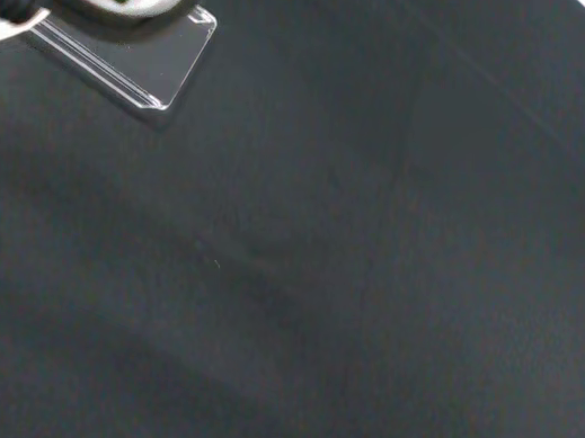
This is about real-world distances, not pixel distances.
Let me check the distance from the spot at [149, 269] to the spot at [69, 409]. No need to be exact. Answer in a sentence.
I get 3 inches.
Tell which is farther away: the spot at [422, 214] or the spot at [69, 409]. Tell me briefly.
The spot at [422, 214], by depth.
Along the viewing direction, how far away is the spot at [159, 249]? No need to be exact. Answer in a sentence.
It's 14 inches away.
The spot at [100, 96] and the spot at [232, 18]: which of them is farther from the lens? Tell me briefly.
the spot at [232, 18]
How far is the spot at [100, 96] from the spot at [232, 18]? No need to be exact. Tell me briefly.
5 inches
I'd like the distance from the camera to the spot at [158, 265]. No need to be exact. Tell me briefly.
Estimated at 14 inches.
